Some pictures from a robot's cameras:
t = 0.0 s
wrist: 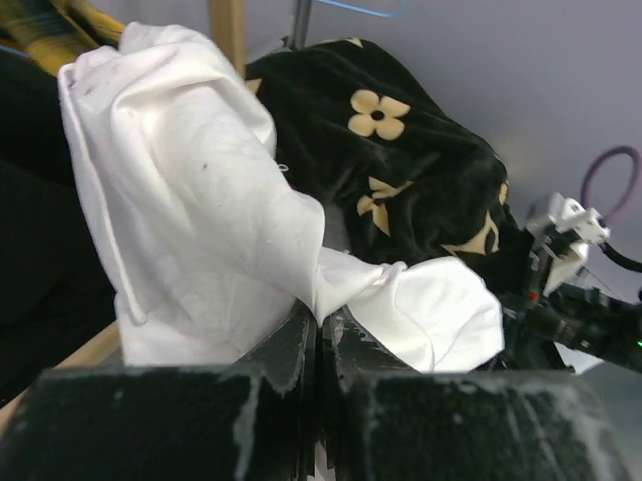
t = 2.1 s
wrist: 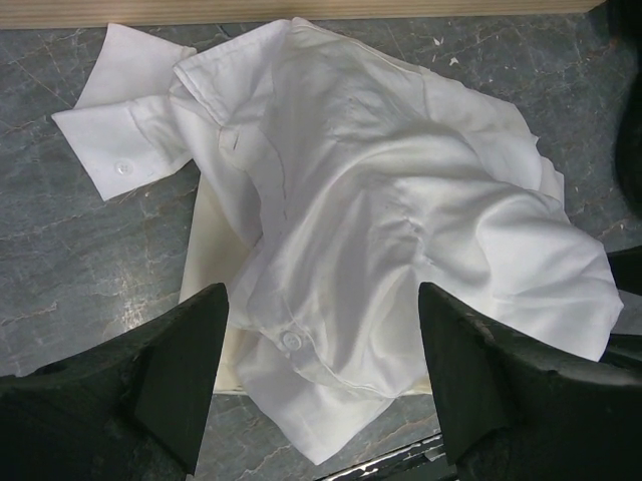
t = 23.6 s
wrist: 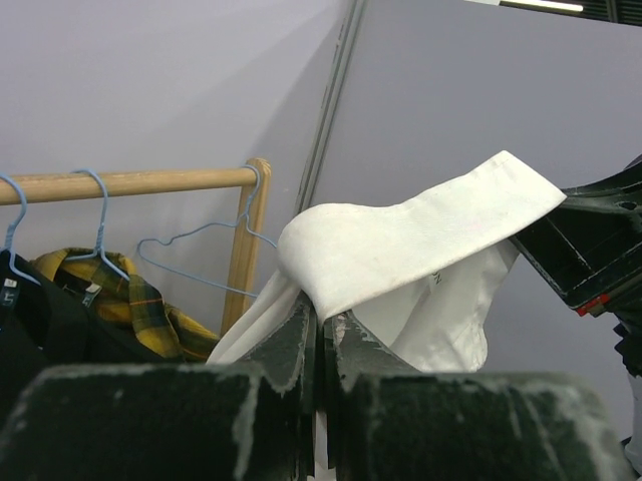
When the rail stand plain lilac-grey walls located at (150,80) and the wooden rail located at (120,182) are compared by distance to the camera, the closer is the wooden rail.
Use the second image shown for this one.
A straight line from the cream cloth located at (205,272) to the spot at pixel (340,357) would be 13.7 cm long.
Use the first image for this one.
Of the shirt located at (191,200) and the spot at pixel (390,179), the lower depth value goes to the shirt located at (191,200).
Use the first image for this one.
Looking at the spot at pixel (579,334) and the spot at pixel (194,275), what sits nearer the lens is the spot at pixel (194,275).
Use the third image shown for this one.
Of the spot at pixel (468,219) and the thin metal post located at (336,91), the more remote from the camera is the thin metal post located at (336,91).
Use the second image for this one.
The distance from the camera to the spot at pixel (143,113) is 26.7 cm.
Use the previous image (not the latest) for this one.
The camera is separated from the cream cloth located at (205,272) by 29.4 cm.
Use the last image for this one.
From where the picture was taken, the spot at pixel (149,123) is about 63.8 cm away.
